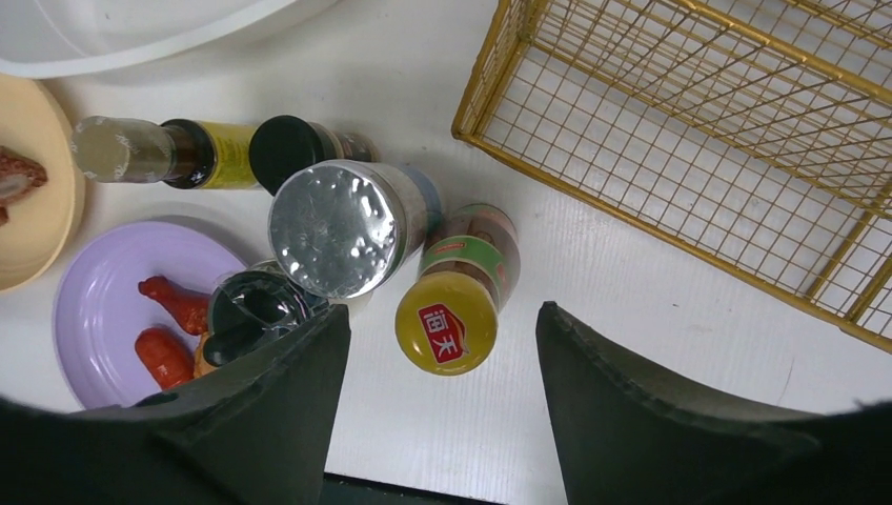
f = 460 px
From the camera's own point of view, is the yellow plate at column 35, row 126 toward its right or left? left
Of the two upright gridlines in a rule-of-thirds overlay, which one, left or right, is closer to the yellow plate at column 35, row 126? left
